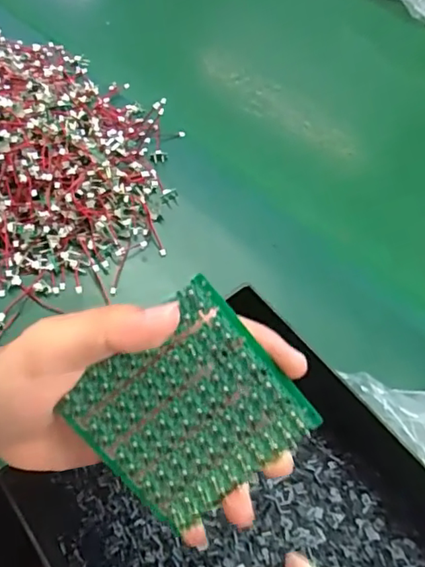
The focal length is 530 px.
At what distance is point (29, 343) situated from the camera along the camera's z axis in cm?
20.3

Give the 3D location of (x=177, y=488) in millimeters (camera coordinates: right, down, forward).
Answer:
(-19, 86, 246)

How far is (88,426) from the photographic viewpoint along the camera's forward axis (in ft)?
0.748

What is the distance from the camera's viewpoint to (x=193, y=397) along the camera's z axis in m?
0.238

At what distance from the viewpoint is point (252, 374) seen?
24.2 cm

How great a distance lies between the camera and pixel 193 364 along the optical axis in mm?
234

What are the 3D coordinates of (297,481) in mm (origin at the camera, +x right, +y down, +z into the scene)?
(44, 113, 348)

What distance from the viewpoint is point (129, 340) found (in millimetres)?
202

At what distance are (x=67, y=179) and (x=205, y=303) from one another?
0.236m

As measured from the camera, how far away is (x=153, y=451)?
0.239 m

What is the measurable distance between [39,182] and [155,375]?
237mm

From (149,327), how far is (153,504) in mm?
91

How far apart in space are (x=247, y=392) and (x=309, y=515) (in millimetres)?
135

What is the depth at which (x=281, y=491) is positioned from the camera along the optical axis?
0.343 metres

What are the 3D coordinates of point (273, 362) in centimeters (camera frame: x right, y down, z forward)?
(2.3, 3.2, 24.4)

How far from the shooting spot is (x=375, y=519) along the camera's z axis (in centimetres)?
34.6
